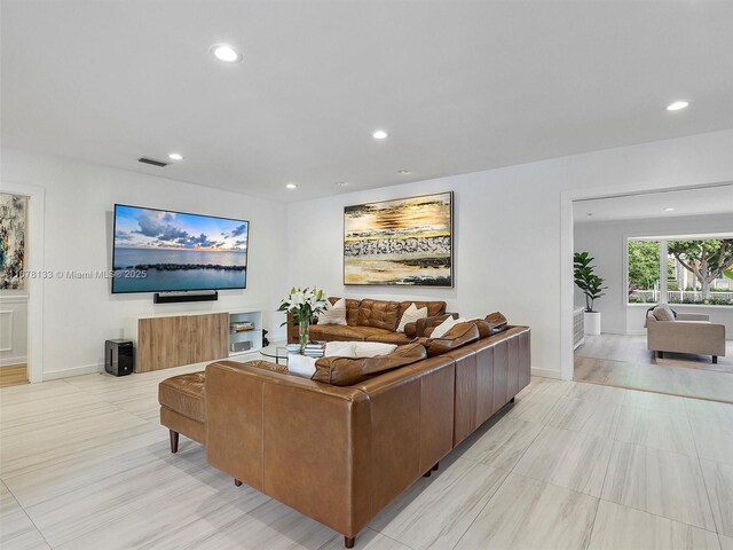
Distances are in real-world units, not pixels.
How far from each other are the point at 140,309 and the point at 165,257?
804mm

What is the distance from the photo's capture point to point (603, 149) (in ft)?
13.8

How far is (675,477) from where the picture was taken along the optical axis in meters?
2.37

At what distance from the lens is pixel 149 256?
5246mm

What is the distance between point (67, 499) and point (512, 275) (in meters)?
4.65

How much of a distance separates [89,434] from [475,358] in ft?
10.0

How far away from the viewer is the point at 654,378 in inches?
183

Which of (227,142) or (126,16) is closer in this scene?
(126,16)

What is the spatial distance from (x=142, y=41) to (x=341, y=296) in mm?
4760

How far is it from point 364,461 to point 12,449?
2795 millimetres

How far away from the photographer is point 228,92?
9.51 feet

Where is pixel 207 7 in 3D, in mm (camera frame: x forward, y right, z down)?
(1975, -827, -1395)

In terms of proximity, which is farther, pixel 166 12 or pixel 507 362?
pixel 507 362

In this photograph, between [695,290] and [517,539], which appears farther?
[695,290]

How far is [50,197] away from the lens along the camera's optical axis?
449 cm

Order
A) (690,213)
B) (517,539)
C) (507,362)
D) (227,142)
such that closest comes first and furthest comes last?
1. (517,539)
2. (507,362)
3. (227,142)
4. (690,213)

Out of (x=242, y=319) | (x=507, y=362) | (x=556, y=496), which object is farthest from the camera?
(x=242, y=319)

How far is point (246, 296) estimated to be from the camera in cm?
665

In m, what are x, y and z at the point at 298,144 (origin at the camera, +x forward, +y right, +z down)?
(4.06, -0.73, -1.39)

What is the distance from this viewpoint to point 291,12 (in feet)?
6.57

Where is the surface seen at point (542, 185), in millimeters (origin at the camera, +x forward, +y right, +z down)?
(4633, 2151, -1100)

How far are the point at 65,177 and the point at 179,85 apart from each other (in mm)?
2927

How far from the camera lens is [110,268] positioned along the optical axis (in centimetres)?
499
